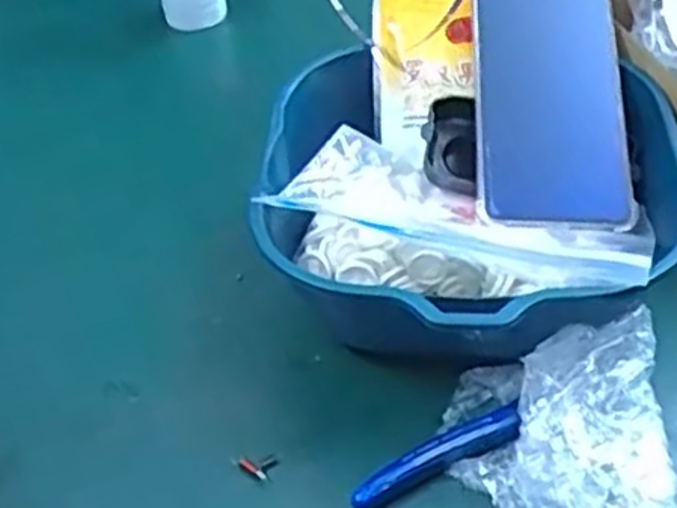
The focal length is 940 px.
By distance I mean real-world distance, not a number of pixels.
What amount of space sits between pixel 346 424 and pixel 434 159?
149mm

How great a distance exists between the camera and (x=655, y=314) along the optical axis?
437 millimetres

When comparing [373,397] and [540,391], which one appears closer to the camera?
[540,391]

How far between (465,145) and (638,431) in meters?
0.191

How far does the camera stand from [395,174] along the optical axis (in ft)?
1.636

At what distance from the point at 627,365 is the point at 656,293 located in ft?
0.149

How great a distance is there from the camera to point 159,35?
0.735 metres

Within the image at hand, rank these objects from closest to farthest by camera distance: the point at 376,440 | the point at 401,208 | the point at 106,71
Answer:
1. the point at 376,440
2. the point at 401,208
3. the point at 106,71

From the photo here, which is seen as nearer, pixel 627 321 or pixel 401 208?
pixel 627 321

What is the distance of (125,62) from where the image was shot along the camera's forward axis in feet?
2.496

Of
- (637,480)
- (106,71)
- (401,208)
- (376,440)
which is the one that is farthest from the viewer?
(106,71)

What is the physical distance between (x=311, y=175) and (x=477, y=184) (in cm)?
8.4

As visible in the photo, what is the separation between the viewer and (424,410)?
0.433m

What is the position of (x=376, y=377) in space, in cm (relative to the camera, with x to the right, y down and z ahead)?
(1.8, 6.0, 45.6)

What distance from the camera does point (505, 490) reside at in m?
0.393

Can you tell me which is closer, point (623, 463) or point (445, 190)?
point (623, 463)

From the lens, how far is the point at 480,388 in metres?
0.435

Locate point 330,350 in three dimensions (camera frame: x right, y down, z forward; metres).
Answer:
(-0.004, 0.048, 0.467)

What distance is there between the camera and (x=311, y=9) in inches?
25.75

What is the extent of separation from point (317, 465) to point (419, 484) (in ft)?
0.157

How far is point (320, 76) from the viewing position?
52.9cm

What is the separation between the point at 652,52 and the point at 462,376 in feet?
0.671

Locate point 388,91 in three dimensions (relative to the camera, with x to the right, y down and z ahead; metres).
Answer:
(0.028, -0.092, 0.529)
